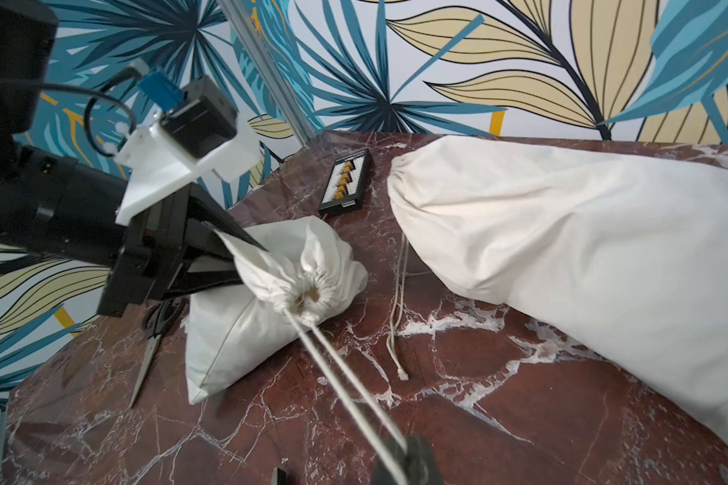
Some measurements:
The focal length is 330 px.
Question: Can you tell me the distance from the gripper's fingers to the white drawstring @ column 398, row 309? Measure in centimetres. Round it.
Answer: 24 cm

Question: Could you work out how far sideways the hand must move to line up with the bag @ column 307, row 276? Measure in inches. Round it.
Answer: Left by 3 in

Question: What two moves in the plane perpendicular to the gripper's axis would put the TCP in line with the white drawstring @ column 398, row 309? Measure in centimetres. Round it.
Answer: Left by 1 cm, then down by 10 cm

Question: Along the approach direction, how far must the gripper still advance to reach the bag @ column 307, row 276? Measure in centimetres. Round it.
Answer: 18 cm

